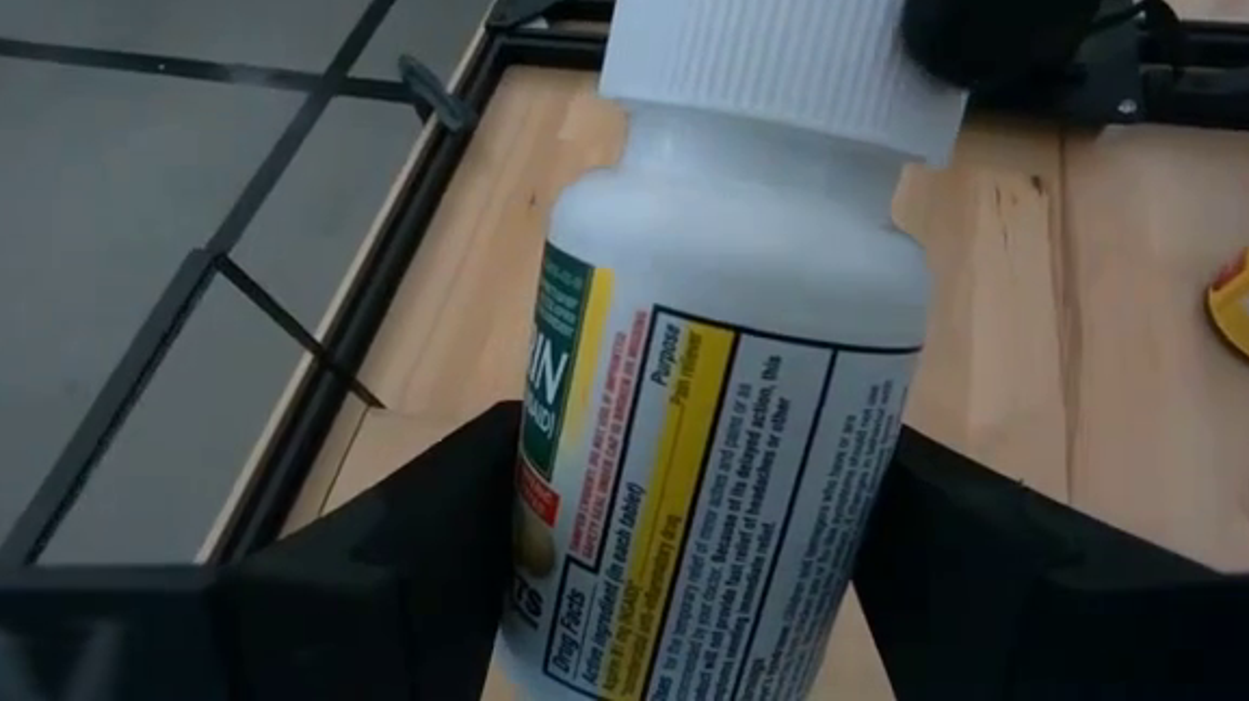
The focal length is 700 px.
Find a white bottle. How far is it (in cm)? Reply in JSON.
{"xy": [732, 314], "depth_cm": 7.1}
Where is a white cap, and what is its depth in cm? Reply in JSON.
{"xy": [760, 5], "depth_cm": 6.8}
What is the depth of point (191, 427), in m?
1.392
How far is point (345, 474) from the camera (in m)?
0.340
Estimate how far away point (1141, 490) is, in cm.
33.2
